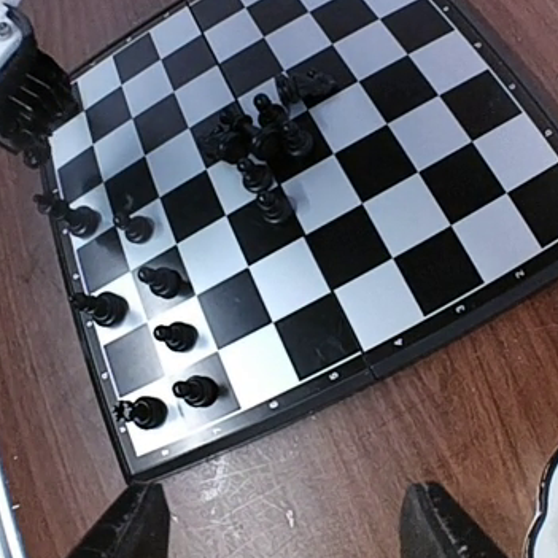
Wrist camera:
(1) Estimate how far from the lens the chessboard @ (x=414, y=196) is. I need it in cm.
Solution: approx. 25.4 centimetres
(2) what sideways move puts the gripper in line with the pawn @ (x=180, y=336) (cm)?
Solution: 5.0 centimetres to the left
(3) Please report the left/right offset of the chessboard @ (x=414, y=196) from the gripper. I need it in cm.
Solution: 6.4 centimetres to the right
(4) Would the hand remain short of the pawn @ (x=180, y=336) following a 7 centimetres forward move along its axis? (yes/no)
Solution: yes
